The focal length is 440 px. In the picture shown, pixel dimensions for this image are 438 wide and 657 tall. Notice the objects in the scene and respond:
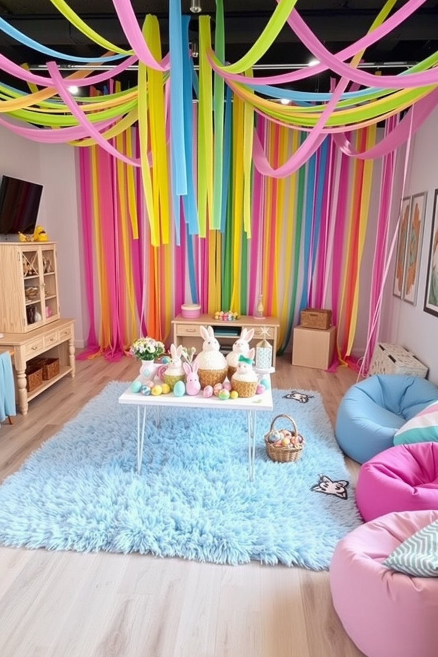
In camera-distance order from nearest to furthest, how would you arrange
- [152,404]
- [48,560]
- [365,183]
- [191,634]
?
[191,634] → [48,560] → [152,404] → [365,183]

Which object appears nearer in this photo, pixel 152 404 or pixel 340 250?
pixel 152 404

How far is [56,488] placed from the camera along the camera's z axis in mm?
2518

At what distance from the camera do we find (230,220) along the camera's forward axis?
5.00 metres

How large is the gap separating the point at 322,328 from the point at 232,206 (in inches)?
66.0

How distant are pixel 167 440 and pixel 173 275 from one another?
2.64m

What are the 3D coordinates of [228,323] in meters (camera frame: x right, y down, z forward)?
(0.10, -0.05, 4.83)

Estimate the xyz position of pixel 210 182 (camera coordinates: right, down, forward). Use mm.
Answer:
(-41, -741, 2252)

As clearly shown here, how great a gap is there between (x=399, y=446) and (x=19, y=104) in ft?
9.26

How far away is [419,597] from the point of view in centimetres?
146

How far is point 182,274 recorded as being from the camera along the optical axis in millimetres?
5285

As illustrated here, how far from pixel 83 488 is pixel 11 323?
1.92 m

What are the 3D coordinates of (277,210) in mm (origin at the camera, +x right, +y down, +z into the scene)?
(653, -1329, 4992)

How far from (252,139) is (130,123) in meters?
0.84

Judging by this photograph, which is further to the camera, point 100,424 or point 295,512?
point 100,424

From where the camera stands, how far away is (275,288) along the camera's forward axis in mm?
5219

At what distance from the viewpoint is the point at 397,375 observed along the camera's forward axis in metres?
3.56

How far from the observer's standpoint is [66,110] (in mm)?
2805

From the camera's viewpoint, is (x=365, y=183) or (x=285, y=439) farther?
(x=365, y=183)

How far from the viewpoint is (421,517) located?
1.86 metres

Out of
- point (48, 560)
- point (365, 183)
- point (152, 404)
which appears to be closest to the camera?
point (48, 560)

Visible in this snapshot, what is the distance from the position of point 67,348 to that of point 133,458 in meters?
2.10

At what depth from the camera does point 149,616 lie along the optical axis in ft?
5.74
